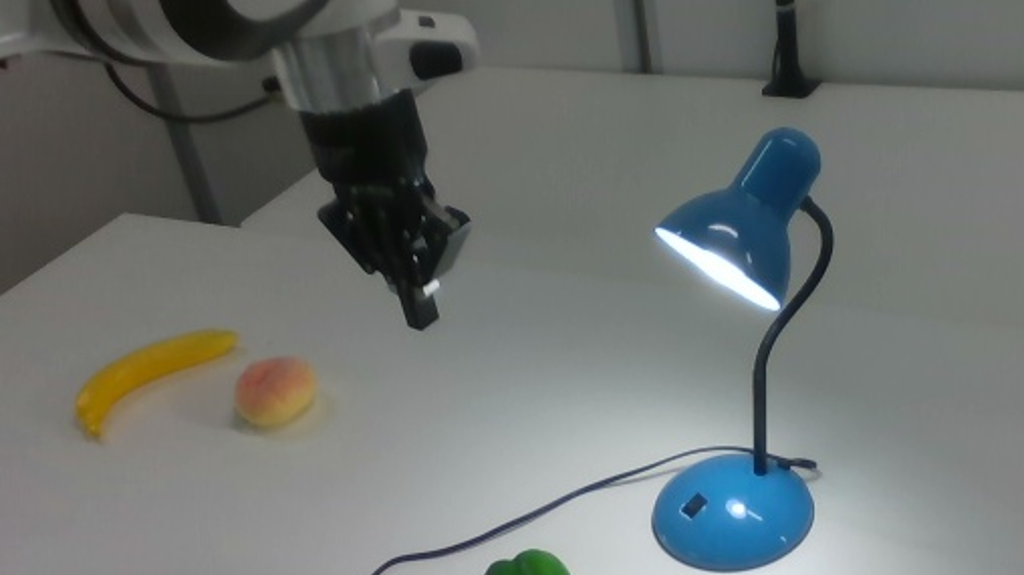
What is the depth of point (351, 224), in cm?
88.3
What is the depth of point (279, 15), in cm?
68.4
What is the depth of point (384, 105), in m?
0.801
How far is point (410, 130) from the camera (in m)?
0.810
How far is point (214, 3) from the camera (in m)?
0.657
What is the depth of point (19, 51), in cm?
70.1
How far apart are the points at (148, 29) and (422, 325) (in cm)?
29.5
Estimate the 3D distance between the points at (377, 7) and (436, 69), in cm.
5.2
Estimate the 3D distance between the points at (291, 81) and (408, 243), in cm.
14.2
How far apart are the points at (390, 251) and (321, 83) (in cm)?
13.4
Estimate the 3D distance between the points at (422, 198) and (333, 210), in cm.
9.1
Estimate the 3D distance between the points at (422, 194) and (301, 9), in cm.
16.2
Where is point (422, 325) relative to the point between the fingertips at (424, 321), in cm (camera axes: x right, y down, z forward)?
0.0, 0.3, -1.1
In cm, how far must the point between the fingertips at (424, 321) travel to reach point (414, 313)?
1.9
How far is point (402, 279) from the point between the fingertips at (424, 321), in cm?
4.6
